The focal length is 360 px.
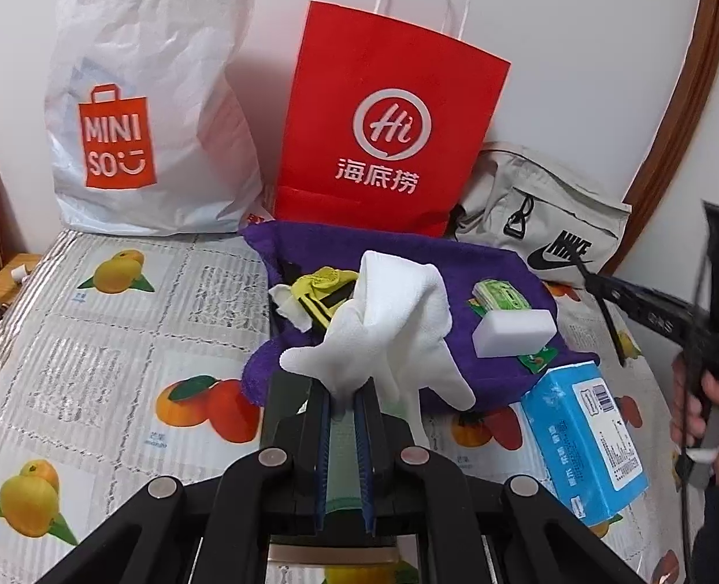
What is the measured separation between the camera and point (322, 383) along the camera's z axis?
0.117 meters

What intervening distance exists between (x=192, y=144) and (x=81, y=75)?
134 mm

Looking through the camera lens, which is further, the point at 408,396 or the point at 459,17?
the point at 459,17

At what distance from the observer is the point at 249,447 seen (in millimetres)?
230

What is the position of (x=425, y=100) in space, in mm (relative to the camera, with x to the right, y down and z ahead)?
(73, -204, 336)

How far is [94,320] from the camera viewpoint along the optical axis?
25.5 cm

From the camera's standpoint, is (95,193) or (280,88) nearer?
(95,193)

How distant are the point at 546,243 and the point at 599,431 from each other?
0.954ft

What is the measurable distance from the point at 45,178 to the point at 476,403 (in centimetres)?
70.4

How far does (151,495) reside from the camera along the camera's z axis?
5.8 cm

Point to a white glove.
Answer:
(392, 341)

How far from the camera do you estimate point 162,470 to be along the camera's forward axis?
19.5 centimetres

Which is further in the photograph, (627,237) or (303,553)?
(627,237)

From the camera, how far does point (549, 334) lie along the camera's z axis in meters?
0.331

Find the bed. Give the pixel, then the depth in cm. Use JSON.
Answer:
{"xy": [74, 358], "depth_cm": 22.4}

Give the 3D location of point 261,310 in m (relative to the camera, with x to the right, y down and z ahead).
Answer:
(-0.092, 0.017, 0.324)

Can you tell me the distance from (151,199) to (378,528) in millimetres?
337

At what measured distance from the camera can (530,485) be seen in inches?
2.53

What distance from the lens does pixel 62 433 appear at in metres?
0.179
